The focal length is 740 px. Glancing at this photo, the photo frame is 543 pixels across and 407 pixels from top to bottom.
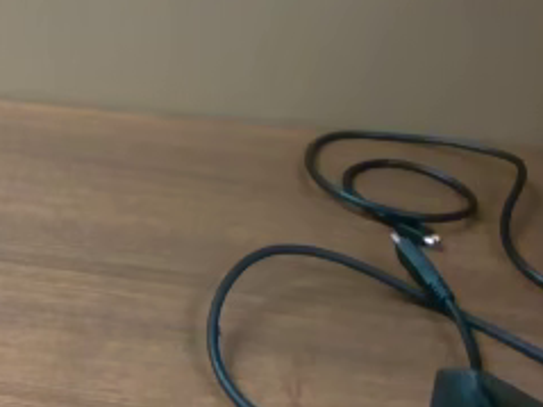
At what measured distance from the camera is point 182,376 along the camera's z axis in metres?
0.36

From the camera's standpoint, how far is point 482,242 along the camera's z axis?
52.4 centimetres

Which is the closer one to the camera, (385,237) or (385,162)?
(385,237)

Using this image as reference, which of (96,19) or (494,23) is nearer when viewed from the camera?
(96,19)

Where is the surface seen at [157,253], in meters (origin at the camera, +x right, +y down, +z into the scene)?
(-0.069, 0.030, 0.447)

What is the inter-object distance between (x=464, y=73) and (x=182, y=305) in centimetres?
34.2

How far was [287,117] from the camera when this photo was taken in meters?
0.64

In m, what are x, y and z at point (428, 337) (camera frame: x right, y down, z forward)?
(0.078, 0.069, 0.428)

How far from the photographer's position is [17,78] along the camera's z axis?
595 mm

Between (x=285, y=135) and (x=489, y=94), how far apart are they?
0.548ft

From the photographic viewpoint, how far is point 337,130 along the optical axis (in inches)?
25.55

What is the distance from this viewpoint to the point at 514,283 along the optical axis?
0.49 m

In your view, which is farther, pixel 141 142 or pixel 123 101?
pixel 123 101

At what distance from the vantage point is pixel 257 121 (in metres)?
0.64

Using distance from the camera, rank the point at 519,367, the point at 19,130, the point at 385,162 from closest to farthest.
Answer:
the point at 519,367
the point at 19,130
the point at 385,162

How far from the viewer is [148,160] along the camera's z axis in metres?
0.55

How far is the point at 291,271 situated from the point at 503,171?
0.793 feet

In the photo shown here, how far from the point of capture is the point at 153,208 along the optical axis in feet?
1.62

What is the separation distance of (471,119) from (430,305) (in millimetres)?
253

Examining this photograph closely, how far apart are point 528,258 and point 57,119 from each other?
13.75 inches

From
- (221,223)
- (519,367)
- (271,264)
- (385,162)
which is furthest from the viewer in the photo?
(385,162)

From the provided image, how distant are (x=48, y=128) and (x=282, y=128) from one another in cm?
19.6

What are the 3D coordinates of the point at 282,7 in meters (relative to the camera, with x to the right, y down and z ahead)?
(0.008, -0.155, 0.592)
